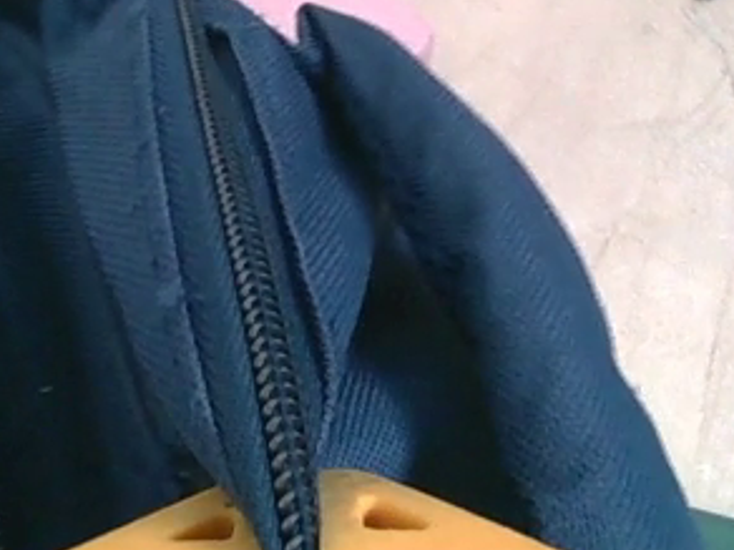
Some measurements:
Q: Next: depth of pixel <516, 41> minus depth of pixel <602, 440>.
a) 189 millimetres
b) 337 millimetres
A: b)
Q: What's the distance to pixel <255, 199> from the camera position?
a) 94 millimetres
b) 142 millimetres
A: a)
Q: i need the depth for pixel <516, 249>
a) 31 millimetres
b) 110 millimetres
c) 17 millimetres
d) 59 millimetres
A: b)
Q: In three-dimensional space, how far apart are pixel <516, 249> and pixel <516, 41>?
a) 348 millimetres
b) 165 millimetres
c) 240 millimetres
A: a)
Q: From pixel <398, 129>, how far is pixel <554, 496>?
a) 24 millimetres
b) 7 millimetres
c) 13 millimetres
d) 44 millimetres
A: d)
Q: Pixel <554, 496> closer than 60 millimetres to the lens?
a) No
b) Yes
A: a)
